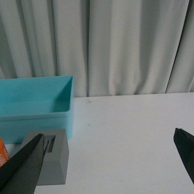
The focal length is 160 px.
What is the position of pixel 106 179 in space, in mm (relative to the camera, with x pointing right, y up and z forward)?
(21, -184, 353)

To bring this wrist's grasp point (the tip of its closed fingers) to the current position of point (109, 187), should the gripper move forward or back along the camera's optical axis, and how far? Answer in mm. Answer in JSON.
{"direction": "forward", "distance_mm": 238}

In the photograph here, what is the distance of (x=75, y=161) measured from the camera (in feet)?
1.298

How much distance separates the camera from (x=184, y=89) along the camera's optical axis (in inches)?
26.55

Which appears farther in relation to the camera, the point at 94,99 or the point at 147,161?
the point at 94,99

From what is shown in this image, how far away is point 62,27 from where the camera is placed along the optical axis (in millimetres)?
507

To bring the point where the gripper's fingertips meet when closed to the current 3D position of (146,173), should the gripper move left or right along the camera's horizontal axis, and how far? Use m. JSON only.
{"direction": "right", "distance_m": 0.108}

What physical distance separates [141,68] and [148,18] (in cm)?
17.4

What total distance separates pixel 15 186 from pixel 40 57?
0.539 meters

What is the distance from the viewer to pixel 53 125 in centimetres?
41.5

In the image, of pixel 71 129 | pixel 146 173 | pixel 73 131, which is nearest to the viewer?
pixel 146 173

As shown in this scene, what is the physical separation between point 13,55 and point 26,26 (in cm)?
11.1

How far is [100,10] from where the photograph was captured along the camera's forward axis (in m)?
0.480

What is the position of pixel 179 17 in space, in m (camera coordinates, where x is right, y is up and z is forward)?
(0.252, 0.243, 0.500)

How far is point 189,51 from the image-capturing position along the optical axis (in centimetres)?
56.9

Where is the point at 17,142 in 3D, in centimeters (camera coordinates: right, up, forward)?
(-22.2, -12.9, 43.8)

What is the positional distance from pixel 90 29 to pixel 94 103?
264 millimetres

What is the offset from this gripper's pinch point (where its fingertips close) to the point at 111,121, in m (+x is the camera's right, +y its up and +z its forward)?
(0.044, -0.057, 0.425)

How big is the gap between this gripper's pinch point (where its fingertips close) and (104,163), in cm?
32.1

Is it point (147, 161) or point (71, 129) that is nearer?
point (147, 161)

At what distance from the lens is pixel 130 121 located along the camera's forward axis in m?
0.528

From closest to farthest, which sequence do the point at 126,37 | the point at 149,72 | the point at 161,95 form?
1. the point at 126,37
2. the point at 149,72
3. the point at 161,95

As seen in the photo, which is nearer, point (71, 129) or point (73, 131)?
point (71, 129)

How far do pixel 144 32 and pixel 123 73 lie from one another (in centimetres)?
15.8

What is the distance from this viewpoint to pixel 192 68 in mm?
609

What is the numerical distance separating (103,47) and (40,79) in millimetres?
257

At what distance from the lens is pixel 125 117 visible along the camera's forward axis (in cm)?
54.4
